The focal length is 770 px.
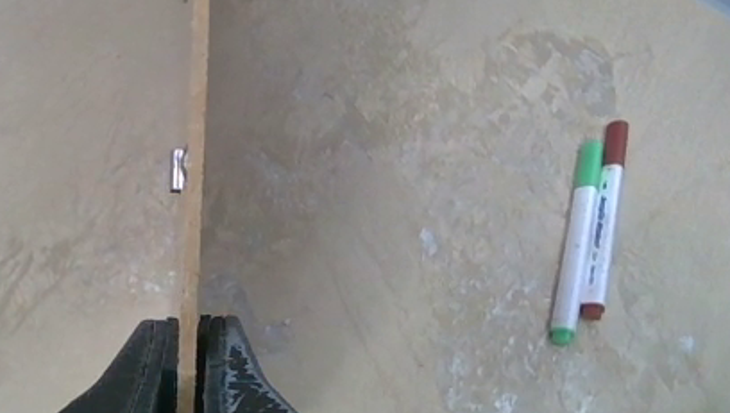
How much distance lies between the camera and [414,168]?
0.465 meters

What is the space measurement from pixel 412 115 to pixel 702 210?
0.176 meters

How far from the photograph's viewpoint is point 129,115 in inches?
17.65

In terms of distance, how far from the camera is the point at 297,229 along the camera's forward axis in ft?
1.445

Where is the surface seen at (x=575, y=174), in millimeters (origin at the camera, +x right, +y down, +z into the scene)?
(120, -19, 478)

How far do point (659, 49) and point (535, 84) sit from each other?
0.087 m

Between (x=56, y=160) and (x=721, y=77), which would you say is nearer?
(x=56, y=160)

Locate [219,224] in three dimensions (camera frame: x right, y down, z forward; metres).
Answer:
(-0.084, 0.010, 0.434)

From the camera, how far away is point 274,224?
0.439 meters

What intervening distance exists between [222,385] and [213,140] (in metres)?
0.361

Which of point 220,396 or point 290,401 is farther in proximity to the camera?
point 290,401

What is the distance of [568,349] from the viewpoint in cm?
44.3

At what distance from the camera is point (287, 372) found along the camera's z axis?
412 mm

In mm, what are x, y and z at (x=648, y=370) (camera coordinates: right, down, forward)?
(150, 89, 446)

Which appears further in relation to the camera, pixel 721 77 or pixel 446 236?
pixel 721 77

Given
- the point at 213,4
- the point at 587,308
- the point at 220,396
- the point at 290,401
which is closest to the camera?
the point at 220,396

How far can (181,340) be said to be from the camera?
0.118 m

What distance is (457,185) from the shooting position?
0.466 metres

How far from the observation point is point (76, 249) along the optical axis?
16.31 inches

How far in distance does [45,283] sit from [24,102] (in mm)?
115

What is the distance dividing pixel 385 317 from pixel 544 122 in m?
0.159

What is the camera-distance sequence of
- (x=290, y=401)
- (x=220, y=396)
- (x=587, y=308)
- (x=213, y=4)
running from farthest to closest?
(x=213, y=4) → (x=587, y=308) → (x=290, y=401) → (x=220, y=396)
